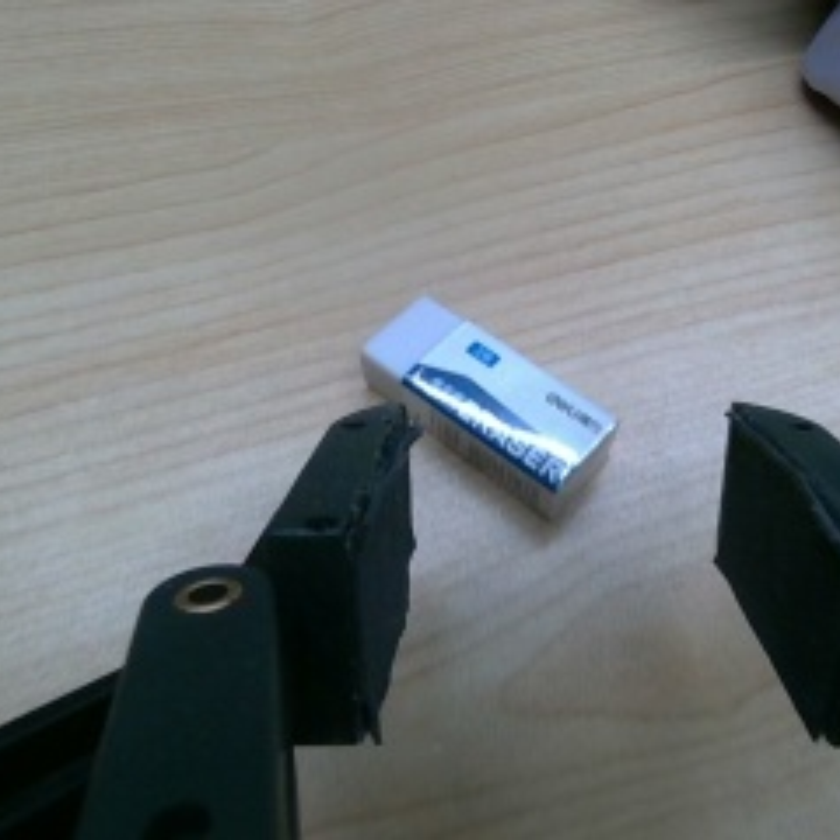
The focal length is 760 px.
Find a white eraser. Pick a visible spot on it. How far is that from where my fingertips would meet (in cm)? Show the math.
Where the fingertips would meet: pixel (558, 470), depth ≈ 11.4 cm
White eraser: pixel (516, 421), depth ≈ 12.4 cm
Ahead = object depth − fingertip depth = 12.4 − 11.4 = 1.0 cm
Right of the fingertips ≈ -0.6 cm
Down from the fingertips ≈ -0.7 cm
Total distance = √(ahead² + right² + down²) = √(1.0² + (-0.6)² + (-0.7)²) = 1.4 cm
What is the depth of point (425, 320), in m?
0.135
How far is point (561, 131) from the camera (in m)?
0.180
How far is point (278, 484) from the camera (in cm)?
12.9
